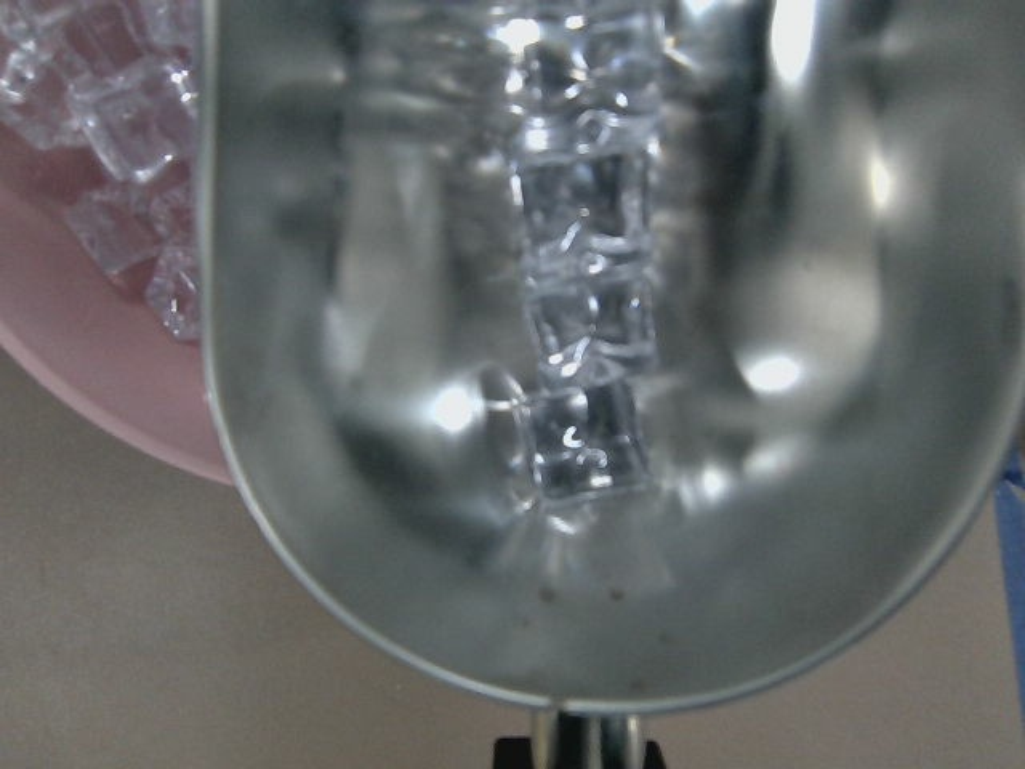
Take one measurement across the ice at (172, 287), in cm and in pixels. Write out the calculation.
Actual size ≈ 2.3 cm
Edges: (172, 245), (172, 335)
Apparent size = 335 - 245 = 90 px
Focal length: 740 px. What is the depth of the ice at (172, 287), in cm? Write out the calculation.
Depth = focal length * actual size / apparent size = 740 * 2.3 / 90 = 18.9 cm
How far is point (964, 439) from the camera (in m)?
0.116
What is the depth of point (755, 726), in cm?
26.5
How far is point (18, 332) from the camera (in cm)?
15.9
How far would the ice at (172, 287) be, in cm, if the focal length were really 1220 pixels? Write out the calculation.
Depth = focal length * actual size / apparent size = 1220 * 2.3 / 90 = 31.2 cm
